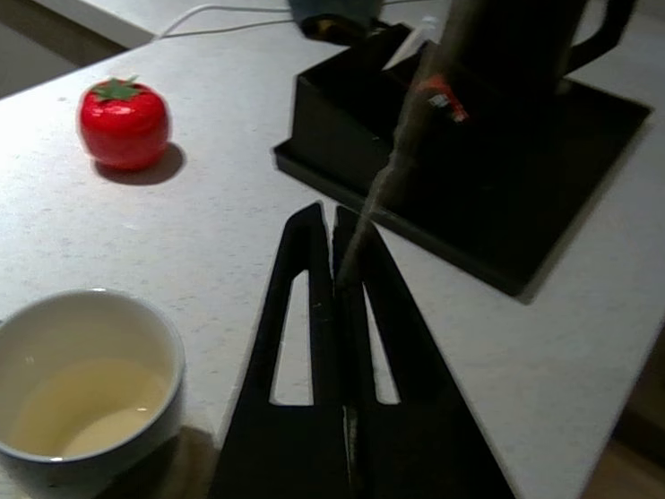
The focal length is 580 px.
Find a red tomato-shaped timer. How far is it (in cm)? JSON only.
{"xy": [125, 122], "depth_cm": 46.8}
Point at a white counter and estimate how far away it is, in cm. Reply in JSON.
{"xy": [1, 220], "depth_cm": 45.4}
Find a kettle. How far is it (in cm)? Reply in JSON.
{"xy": [539, 5], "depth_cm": 50.7}
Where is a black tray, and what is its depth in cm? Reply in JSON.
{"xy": [512, 212], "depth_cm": 48.8}
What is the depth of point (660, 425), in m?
1.167
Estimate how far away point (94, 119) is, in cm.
46.9
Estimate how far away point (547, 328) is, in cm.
41.5
